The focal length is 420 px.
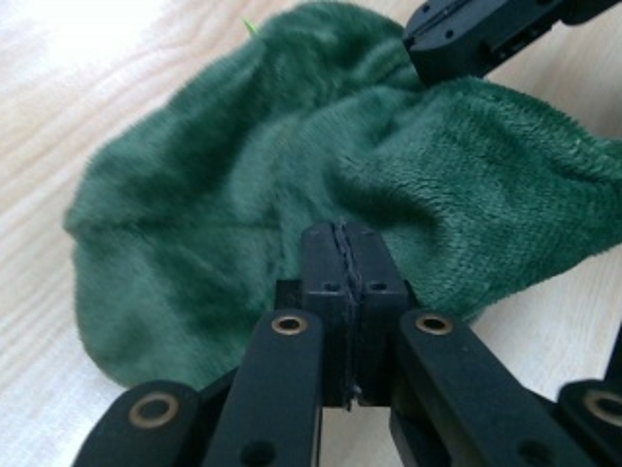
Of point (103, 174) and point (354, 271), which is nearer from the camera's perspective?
point (354, 271)

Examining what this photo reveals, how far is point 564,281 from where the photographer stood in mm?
199

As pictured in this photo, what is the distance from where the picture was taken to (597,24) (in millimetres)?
289

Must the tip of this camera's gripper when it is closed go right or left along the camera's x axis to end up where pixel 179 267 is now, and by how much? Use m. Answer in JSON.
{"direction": "left", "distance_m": 0.043}

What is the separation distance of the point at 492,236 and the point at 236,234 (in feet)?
0.215

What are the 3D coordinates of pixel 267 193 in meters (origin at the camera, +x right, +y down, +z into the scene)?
(-0.013, -0.012, 0.123)

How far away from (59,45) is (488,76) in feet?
0.769

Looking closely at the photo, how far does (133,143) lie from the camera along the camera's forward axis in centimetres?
12.4

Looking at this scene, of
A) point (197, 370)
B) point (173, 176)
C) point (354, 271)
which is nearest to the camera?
point (354, 271)

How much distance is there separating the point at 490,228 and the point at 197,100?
0.316 feet

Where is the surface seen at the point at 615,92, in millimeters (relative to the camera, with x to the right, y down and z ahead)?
(185, -86, 262)

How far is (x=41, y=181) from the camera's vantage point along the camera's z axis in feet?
0.573

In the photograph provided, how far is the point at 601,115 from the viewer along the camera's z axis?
252mm

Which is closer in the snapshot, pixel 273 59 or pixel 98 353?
pixel 98 353

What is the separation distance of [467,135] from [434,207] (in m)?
0.020

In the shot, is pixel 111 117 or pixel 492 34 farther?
pixel 111 117

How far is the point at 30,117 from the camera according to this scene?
18.6 centimetres

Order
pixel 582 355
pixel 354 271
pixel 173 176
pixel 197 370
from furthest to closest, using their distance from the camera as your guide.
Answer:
pixel 582 355, pixel 173 176, pixel 197 370, pixel 354 271

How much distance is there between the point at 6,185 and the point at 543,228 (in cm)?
19.7

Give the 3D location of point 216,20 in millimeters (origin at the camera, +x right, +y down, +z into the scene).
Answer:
(-53, -119, 232)

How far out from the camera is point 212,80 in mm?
142

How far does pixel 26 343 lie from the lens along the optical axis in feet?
0.486

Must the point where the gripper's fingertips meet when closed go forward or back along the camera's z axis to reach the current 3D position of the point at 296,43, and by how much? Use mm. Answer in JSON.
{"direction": "forward", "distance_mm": 32}

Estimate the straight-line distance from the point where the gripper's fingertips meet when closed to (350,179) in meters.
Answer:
0.023

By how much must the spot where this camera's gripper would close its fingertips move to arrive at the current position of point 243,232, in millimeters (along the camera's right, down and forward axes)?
(-24, -8, 5)

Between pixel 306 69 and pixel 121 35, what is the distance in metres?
0.129

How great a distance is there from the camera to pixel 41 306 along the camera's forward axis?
0.154 m
